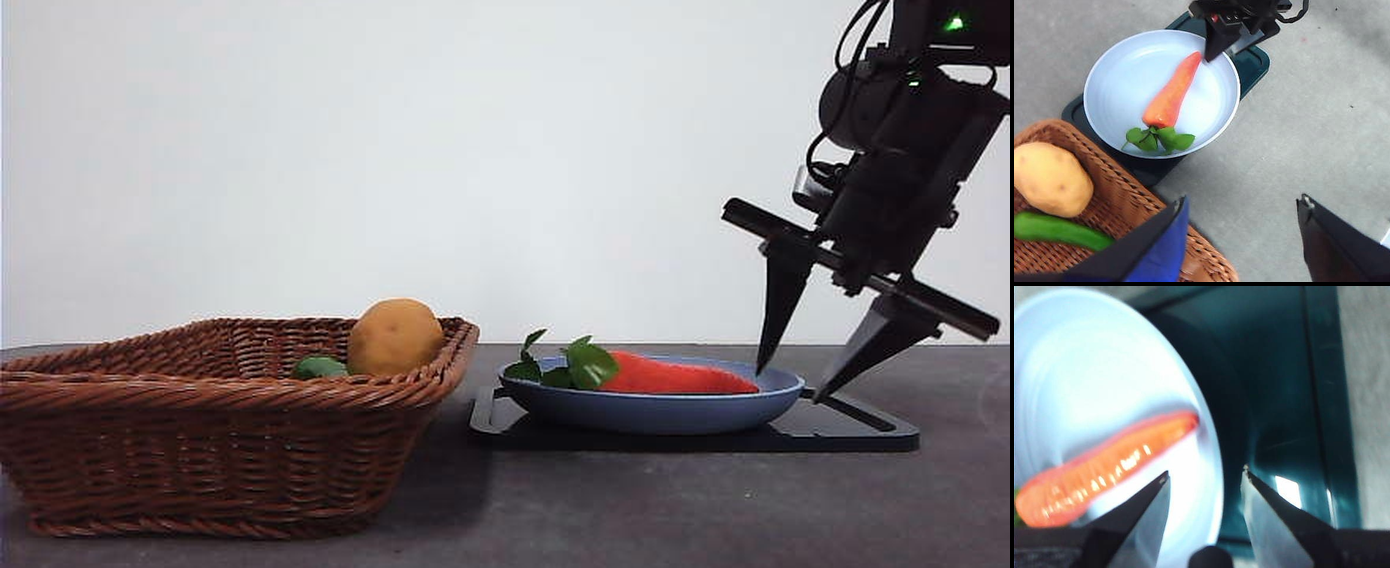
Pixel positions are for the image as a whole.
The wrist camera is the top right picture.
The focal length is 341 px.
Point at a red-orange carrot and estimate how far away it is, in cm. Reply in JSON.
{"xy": [1172, 93], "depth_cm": 44.0}
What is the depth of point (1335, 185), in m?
0.44
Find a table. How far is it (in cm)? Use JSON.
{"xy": [1360, 93], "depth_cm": 50.7}
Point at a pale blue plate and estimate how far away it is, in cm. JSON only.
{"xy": [1119, 78], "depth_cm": 48.2}
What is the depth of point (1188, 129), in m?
0.46
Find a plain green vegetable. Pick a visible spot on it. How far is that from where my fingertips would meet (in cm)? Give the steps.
Where the fingertips would meet: pixel (1247, 219), depth ≈ 12.3 cm
Plain green vegetable: pixel (1057, 229), depth ≈ 35.4 cm
Ahead = object depth - fingertip depth = 35.4 - 12.3 = 23.1 cm
Right of the fingertips ≈ -19.3 cm
Down from the fingertips ≈ 6.6 cm
Distance = √(ahead² + right² + down²) = √(23.1² + (-19.3)² + 6.6²) = 30.8 cm
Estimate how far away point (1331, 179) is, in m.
0.44
